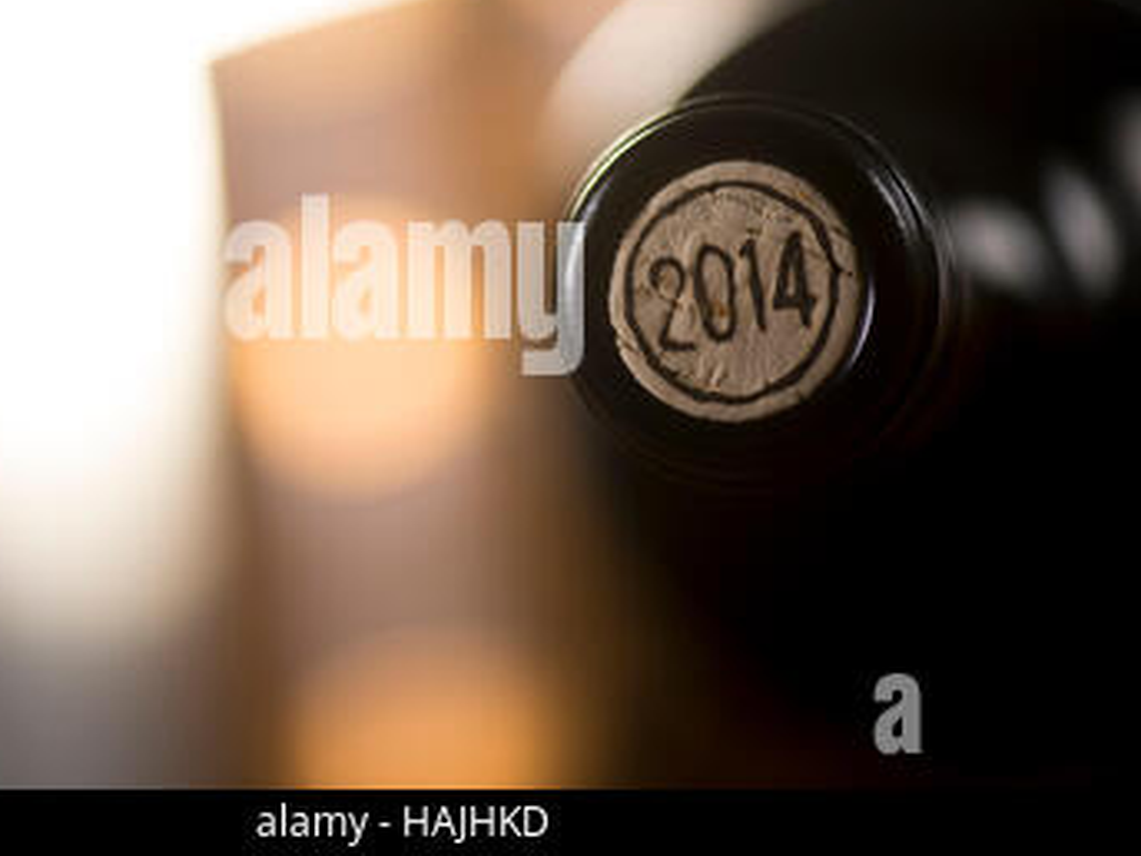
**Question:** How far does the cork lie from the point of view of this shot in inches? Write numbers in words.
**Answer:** Seven inches

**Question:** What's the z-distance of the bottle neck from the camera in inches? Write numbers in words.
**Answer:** Six inches

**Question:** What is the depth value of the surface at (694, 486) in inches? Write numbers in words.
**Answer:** Seven inches

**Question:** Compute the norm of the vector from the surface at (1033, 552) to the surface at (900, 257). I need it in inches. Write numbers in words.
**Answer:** One inch

